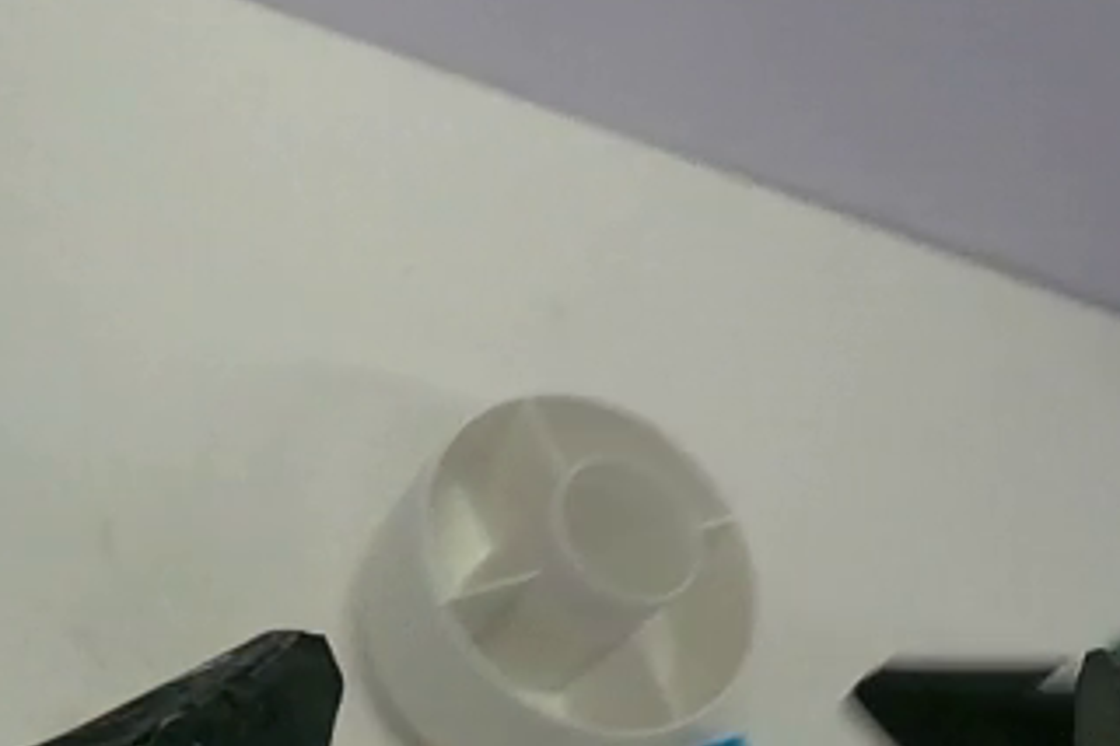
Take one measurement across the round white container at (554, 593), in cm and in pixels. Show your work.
Actual size ≈ 16.2 cm
Edges: (417, 739), (694, 462)
Apparent size = sqrt((694 - 417)^2 + (739 - 462)^2) = 392 px
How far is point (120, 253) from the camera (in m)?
0.588
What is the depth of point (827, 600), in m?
0.730
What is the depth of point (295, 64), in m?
0.693
